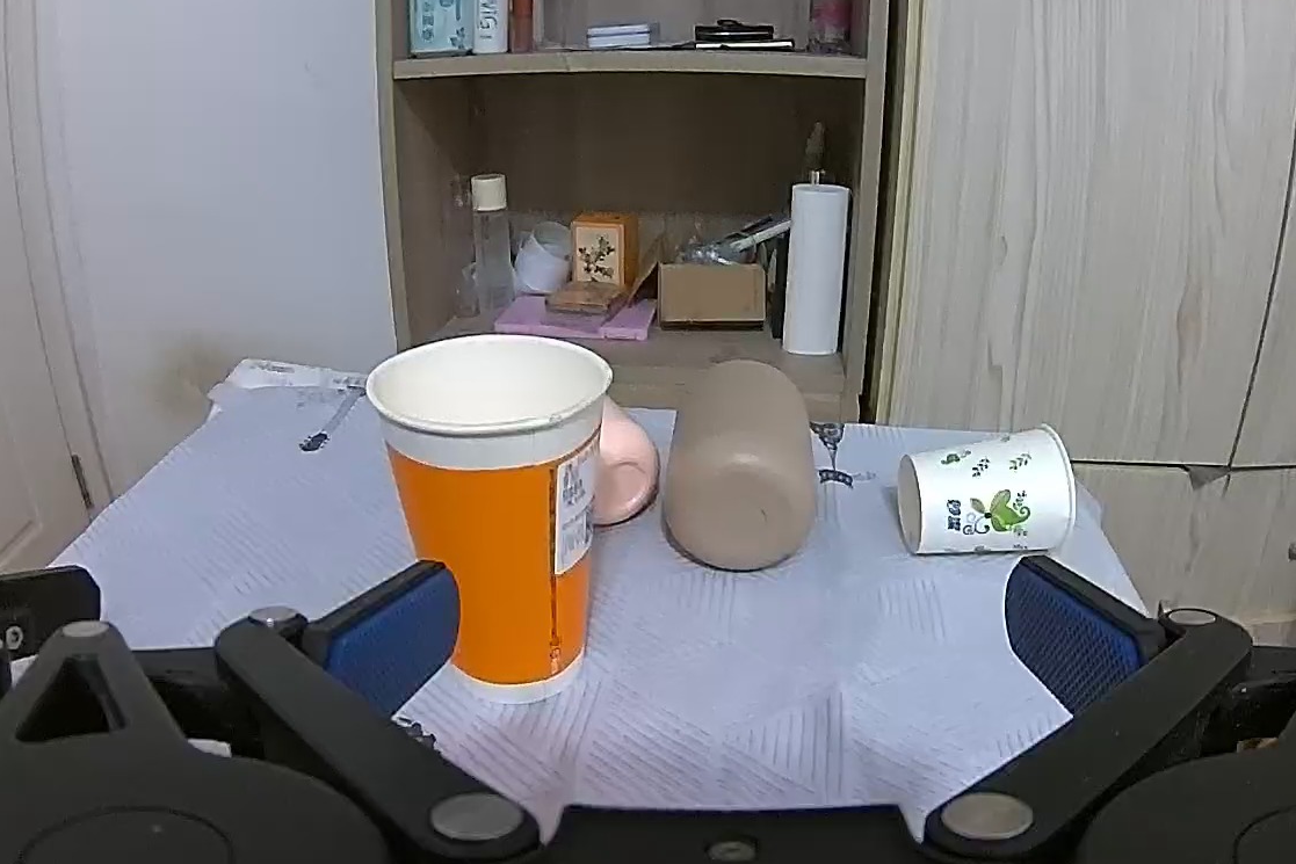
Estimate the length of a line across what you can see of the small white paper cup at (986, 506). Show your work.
True span ≈ 5.7 cm
Edge pixels: (985, 439), (987, 552)
Span in the image = √((987 − 985)² + (552 − 439)²) = 113 px
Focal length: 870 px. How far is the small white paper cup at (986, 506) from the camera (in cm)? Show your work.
Depth = focal length × true span / span in the image = 870 × 5.7 / 113 = 43.9 cm
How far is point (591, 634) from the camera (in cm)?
36.9
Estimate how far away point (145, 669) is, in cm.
7.4
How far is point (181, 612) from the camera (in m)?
0.348
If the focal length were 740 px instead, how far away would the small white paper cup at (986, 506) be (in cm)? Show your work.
Depth = focal length × true span / span in the image = 740 × 5.7 / 113 = 37.3 cm
